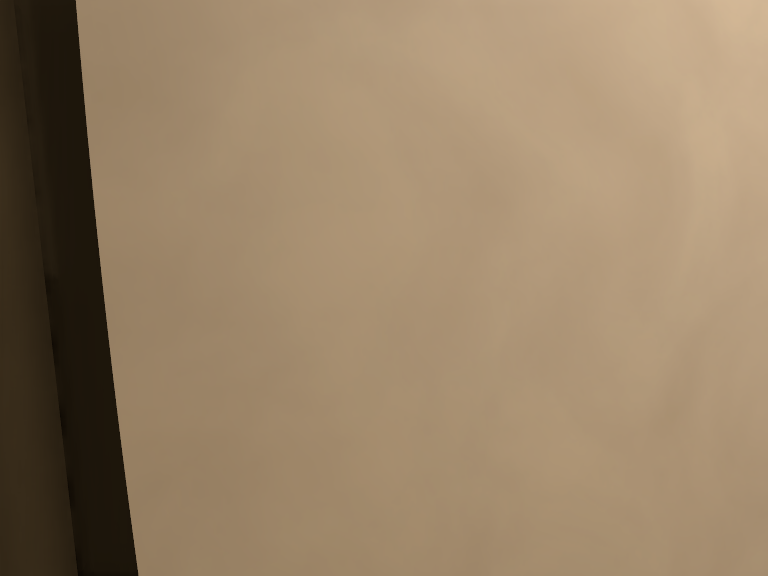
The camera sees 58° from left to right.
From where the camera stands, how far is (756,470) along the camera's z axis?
1142mm

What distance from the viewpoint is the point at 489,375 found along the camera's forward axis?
90.3 cm

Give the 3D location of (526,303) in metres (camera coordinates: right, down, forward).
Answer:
(0.191, 0.021, 0.927)

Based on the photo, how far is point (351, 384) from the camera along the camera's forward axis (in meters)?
0.82

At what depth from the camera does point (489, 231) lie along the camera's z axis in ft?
2.95

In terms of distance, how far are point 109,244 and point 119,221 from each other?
25 mm

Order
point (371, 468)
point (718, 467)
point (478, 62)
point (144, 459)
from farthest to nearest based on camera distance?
point (718, 467) > point (478, 62) > point (371, 468) > point (144, 459)

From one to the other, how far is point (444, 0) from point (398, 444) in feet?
1.81

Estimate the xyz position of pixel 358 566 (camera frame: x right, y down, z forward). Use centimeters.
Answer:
(-3.0, 33.2, 82.5)

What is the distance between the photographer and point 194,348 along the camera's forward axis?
73.5 centimetres

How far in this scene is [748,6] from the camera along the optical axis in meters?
1.11

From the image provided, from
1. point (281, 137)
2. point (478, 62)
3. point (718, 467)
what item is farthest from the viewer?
point (718, 467)

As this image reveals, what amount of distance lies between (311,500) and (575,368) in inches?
16.20

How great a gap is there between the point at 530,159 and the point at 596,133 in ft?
0.41

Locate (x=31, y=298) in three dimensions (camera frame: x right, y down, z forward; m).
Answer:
(-0.339, 0.010, 0.666)

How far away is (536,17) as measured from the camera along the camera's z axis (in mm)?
926

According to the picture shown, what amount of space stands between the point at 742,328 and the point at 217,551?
0.87 meters

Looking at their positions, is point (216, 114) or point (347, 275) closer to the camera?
point (216, 114)

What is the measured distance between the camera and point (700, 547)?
1.09 meters

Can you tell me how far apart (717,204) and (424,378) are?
1.902ft

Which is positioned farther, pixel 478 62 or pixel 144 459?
pixel 478 62

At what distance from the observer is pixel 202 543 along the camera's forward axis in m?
0.74

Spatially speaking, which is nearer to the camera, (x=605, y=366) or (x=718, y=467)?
(x=605, y=366)
